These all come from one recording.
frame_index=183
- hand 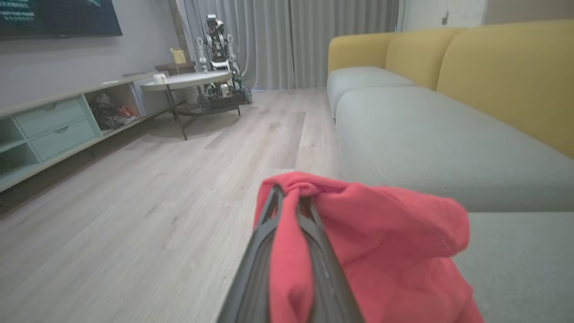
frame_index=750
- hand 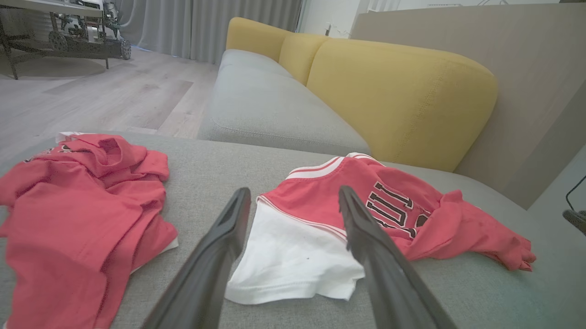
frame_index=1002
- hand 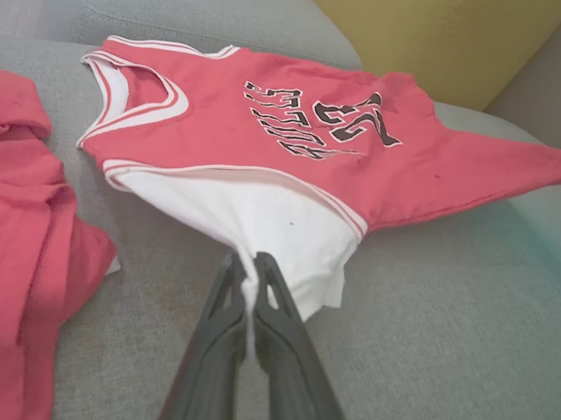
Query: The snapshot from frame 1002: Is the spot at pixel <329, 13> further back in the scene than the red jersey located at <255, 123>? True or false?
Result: True
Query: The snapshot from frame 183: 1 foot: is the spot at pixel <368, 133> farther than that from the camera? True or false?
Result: True
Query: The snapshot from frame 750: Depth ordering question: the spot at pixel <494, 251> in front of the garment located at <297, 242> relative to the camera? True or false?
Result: False
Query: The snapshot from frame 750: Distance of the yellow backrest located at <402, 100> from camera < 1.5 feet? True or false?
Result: False
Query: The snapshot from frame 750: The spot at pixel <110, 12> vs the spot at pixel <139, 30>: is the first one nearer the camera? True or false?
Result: True
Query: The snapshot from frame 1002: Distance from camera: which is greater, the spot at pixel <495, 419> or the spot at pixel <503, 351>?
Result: The spot at pixel <503, 351>
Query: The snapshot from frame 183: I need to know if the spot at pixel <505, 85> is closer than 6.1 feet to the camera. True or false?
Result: True
